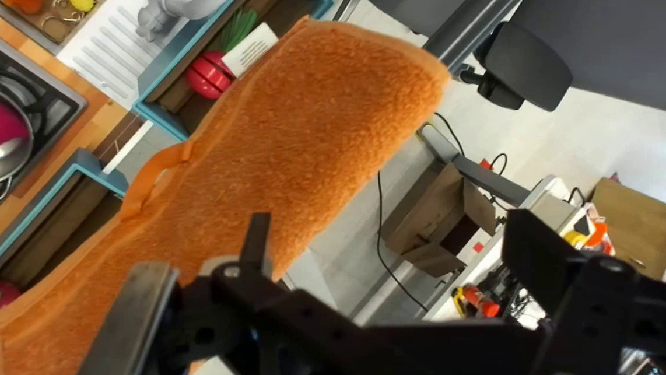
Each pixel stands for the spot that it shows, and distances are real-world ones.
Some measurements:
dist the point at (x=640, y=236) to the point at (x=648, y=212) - 12.6 centimeters
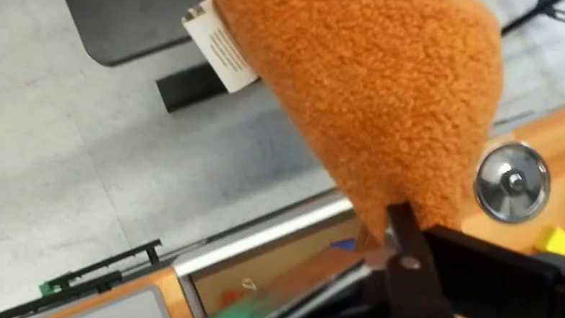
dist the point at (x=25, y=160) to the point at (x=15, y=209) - 9.7 centimeters
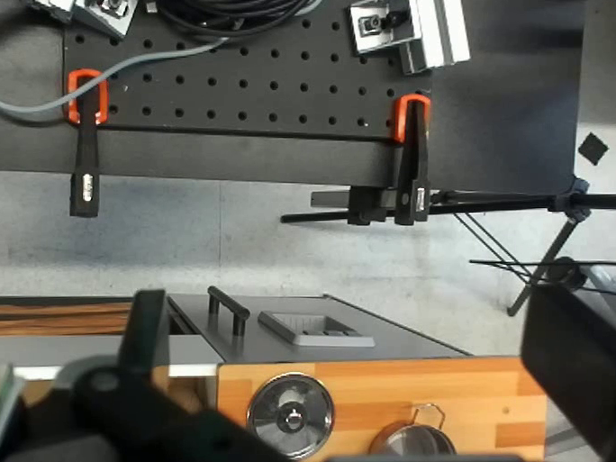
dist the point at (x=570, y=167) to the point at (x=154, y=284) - 74.2 centimeters
